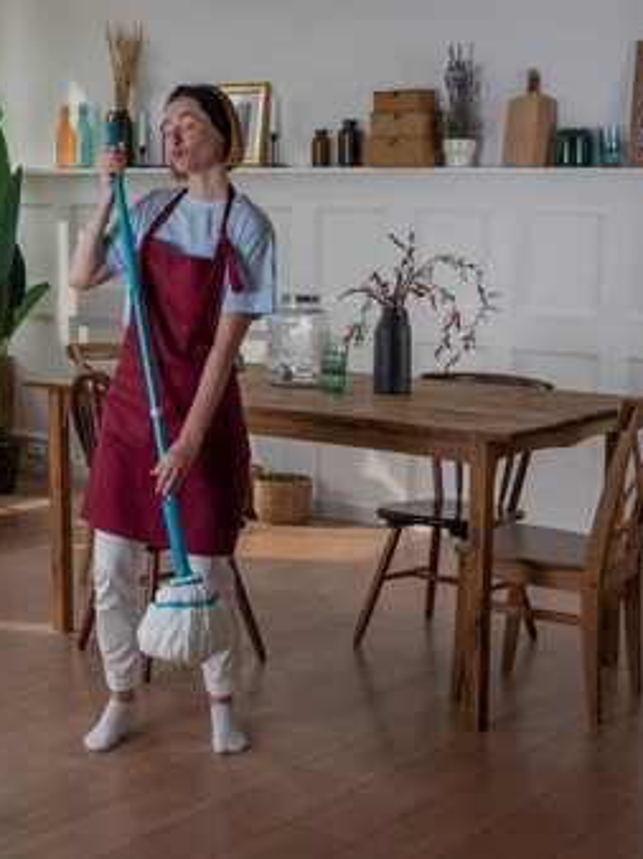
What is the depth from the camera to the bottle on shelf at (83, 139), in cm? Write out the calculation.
Opposite edges: (85, 102), (84, 168)
Real size across the line of sight ≈ 28.6 cm
Size in pixels = √((85 − 84)² + (168 − 102)²) = 66 px
Focal length ≈ 1770 px
Depth = focal length × real size / size in pixels = 1770 × 28.6 / 66 = 767.0 cm
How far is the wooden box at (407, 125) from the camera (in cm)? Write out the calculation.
Opposite edges: (369, 123), (438, 123)
Real size across the line of sight ≈ 25.8 cm
Size in pixels = 438 − 369 = 69 px
Depth = focal length × real size / size in pixels = 1770 × 25.8 / 69 = 661.8 cm
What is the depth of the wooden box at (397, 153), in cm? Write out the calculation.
Opposite edges: (363, 151), (441, 151)
Real size across the line of sight ≈ 29.2 cm
Size in pixels = 441 − 363 = 78 px
Depth = focal length × real size / size in pixels = 1770 × 29.2 / 78 = 662.6 cm
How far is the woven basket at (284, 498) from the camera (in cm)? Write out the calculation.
Opposite edges: (254, 495), (314, 495)
Real size across the line of sight ≈ 23.3 cm
Size in pixels = 314 − 254 = 60 px
Depth = focal length × real size / size in pixels = 1770 × 23.3 / 60 = 687.4 cm
